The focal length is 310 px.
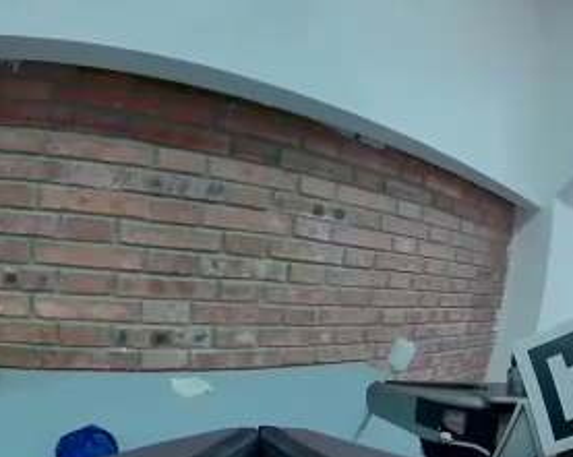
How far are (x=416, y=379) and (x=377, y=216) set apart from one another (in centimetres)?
67.1

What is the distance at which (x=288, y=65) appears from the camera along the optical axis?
2.210ft

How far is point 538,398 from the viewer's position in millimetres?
127

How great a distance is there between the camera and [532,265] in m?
1.307

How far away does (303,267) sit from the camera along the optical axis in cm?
85.7

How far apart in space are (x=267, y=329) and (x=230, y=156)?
462 millimetres

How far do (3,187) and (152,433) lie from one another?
597 millimetres

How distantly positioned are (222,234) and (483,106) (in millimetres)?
1017

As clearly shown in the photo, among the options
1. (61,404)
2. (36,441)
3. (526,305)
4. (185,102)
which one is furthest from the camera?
(526,305)

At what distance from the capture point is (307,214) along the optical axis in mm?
863

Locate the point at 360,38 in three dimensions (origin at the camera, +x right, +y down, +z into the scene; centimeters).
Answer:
(19.6, -49.8, 77.0)

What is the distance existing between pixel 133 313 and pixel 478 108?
1.260 meters

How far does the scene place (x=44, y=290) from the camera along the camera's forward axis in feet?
1.843

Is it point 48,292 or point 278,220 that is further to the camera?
point 278,220

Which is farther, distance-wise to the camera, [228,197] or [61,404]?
[228,197]

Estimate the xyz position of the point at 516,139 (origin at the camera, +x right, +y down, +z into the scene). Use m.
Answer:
(0.937, -0.389, 1.148)

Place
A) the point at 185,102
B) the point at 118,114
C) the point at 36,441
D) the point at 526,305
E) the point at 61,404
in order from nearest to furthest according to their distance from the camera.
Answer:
the point at 36,441, the point at 61,404, the point at 118,114, the point at 185,102, the point at 526,305

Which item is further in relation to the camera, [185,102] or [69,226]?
[185,102]

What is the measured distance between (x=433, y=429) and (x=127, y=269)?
0.660m

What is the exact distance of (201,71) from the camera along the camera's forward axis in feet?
2.010

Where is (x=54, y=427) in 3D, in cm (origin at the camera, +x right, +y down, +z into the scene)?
(-39.0, 32.4, 37.6)

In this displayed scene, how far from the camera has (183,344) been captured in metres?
0.701

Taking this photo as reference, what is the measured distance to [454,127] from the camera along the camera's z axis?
0.944 metres
